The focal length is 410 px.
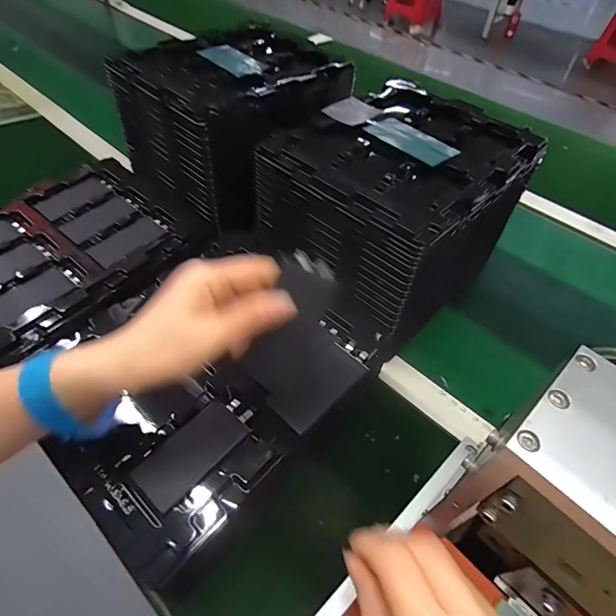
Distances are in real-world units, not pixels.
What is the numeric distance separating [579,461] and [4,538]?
2.818 feet

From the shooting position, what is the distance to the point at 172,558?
27.3 centimetres

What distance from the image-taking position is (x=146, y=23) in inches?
51.21

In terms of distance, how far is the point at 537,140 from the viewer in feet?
1.521

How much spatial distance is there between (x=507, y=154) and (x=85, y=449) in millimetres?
496

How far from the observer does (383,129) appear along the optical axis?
0.468 metres

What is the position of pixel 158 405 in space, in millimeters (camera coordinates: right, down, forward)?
(-125, 82, 342)

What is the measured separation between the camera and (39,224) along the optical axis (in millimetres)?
499

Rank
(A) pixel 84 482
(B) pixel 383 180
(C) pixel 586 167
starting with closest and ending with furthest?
(A) pixel 84 482 → (B) pixel 383 180 → (C) pixel 586 167

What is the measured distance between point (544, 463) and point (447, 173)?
1.057 feet

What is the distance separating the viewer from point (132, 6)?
4.088 ft

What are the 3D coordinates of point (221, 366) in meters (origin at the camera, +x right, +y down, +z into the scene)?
(-0.077, 0.052, 0.364)

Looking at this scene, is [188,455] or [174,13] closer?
[188,455]

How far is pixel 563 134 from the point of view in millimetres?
814

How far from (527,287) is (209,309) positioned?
0.557 m

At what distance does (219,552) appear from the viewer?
362 mm

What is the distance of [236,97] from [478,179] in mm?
293

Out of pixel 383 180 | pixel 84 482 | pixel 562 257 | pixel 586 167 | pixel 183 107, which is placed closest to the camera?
pixel 84 482

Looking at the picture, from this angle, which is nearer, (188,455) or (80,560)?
(188,455)

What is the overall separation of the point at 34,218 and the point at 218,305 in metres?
0.376

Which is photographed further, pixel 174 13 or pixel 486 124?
pixel 174 13

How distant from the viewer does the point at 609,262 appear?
578 millimetres

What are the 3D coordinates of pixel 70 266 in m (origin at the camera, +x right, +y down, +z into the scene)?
(-0.263, -0.046, 0.454)
